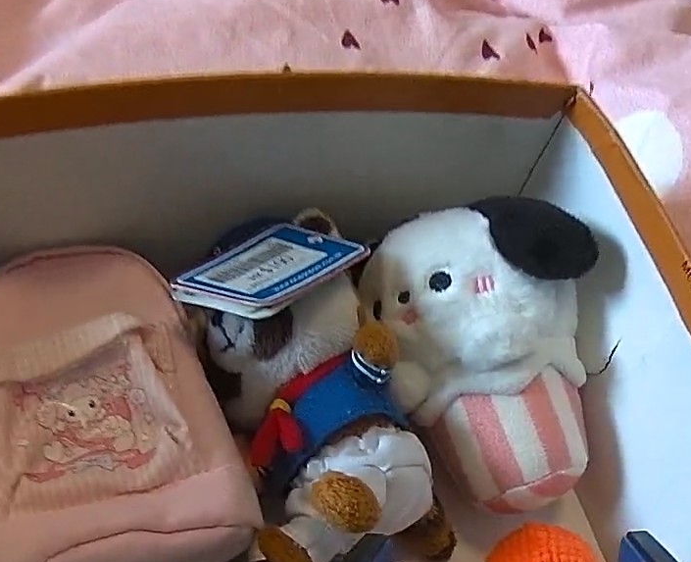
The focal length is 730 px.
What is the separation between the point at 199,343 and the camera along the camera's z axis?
0.250 m

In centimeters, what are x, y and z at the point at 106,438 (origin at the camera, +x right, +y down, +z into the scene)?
(-7.3, 4.4, 20.6)

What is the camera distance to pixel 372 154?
0.869ft

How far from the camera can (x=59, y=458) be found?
199 millimetres

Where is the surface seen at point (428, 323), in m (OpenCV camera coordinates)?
(0.028, 0.014, 0.247)

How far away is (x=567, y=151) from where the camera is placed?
0.894 ft

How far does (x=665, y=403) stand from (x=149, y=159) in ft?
0.631

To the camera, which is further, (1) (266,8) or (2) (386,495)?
(1) (266,8)

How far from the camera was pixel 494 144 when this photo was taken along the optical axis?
0.275 metres

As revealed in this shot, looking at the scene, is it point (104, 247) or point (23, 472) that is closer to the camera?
point (23, 472)

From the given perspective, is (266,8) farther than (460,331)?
Yes

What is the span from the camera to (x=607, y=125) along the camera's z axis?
0.250 metres

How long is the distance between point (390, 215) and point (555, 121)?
75 millimetres

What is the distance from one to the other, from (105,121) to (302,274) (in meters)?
0.080

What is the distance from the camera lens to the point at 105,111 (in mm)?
214

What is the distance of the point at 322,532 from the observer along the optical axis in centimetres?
21.6

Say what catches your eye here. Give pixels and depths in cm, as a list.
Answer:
- open cardboard box [603,137]: 25.2 cm
- pink pouch [87,417]: 21.0 cm
- striped cup [515,442]: 23.9 cm
- blue tag [294,261]: 23.8 cm

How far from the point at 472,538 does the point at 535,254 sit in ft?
0.364
